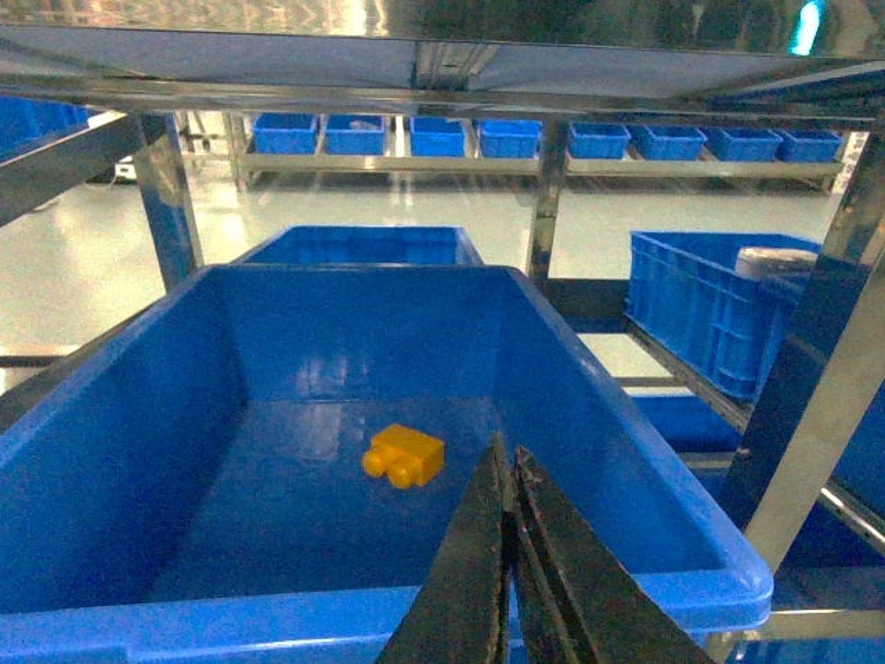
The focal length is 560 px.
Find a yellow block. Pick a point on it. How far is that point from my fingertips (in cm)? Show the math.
Where the fingertips would meet: pixel (497, 470), depth ≈ 10.0 cm
Yellow block: pixel (404, 453), depth ≈ 52.8 cm
Forward = object depth − fingertip depth = 52.8 − 10.0 = 42.8 cm
Right of the fingertips ≈ -5.2 cm
Down from the fingertips ≈ 8.1 cm
Straight-line distance = √(forward² + right² + down²) = √(42.8² + (-5.2)² + 8.1²) = 43.9 cm
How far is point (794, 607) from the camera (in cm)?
42.3
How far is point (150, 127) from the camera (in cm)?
87.5
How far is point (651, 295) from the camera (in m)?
0.988
